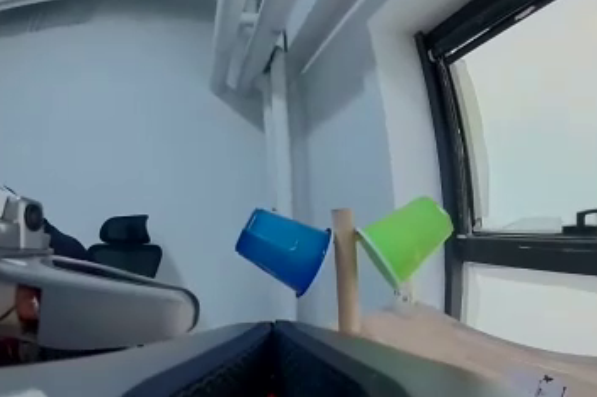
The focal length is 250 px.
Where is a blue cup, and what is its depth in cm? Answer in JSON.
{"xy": [283, 249], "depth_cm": 22.1}
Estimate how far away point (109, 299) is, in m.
0.094
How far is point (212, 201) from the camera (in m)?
1.751
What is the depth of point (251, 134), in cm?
188.0
